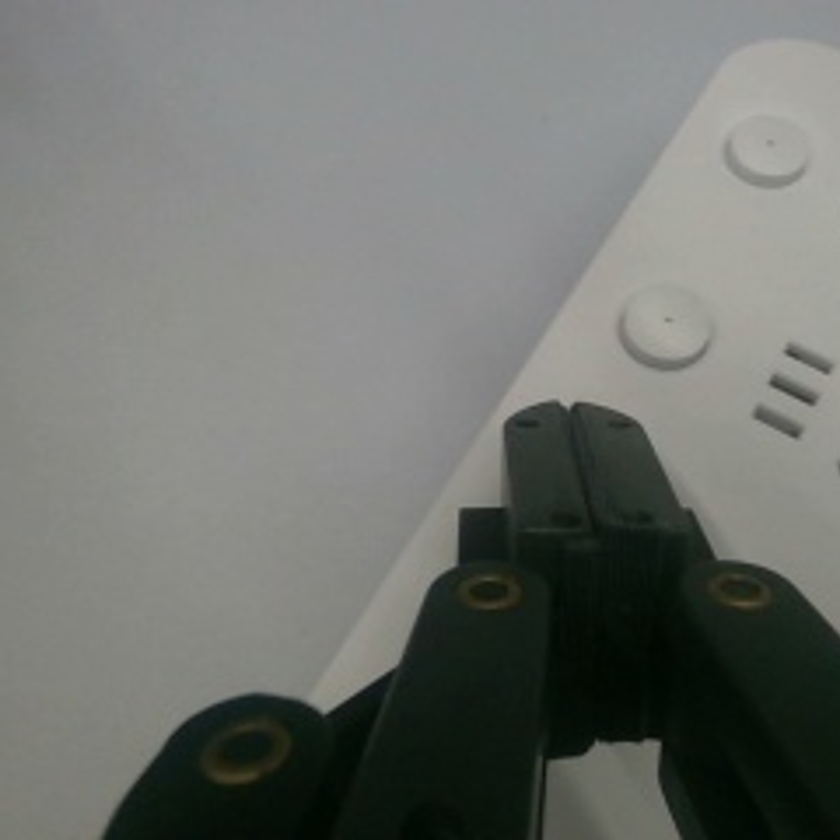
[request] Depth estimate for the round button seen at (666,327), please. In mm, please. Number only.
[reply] 123
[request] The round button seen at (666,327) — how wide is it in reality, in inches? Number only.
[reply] 0.6
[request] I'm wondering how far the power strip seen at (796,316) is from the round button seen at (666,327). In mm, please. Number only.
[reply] 22
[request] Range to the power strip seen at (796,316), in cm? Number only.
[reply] 12.4
